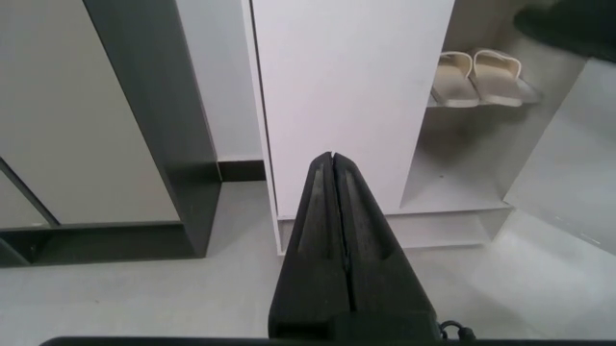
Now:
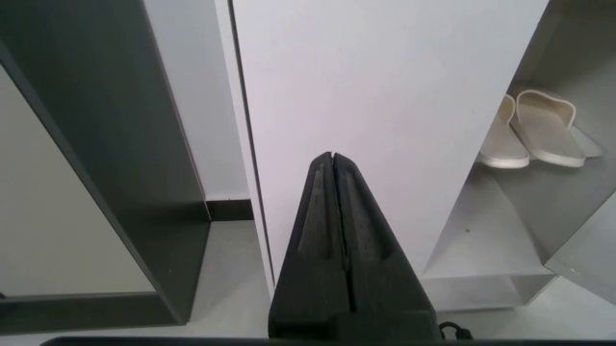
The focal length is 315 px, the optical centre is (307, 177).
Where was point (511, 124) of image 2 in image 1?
[470, 78]
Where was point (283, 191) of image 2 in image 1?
[283, 122]
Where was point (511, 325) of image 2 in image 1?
[480, 259]
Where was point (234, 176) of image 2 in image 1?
[242, 139]
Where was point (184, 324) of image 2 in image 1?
[202, 257]
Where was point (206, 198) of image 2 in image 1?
[218, 159]
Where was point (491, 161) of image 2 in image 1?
[448, 103]
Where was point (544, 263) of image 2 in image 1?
[502, 199]
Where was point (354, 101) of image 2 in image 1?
[333, 43]
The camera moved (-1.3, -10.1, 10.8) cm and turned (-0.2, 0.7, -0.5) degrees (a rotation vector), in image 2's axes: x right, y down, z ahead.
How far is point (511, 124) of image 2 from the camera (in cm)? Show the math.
Match in image 1: (470, 78)
Lens distortion: small
With the camera's turn undone = (470, 78) rotated by (0.2, -0.7, 0.5) degrees = (466, 79)
Shift in x = 466 - 511 = -45 px
Pixels from centre = 466 - 307 = 159 px
Depth = (focal length * move right - pixels from centre * move ahead) / shift = (315 * (-1.3) - 159 * 10.8) / (-45) = (-409.5 - 1717.2) / (-45) = -2126.7 / (-45) = 47.3 cm
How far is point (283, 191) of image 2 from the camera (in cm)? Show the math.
Match in image 1: (283, 122)
Lens distortion: small
With the camera's turn undone = (283, 122) rotated by (0.2, -0.7, 0.5) degrees = (280, 121)
Shift in y = 121 - 191 = -70 px
Pixels from centre = 121 - 177 = -56 px
Depth = (focal length * move down - pixels from centre * move ahead) / shift = (315 * (-10.1) - (-56) * 10.8) / (-70) = (-3181.5 - (-604.8)) / (-70) = -2576.7 / (-70) = 36.8 cm
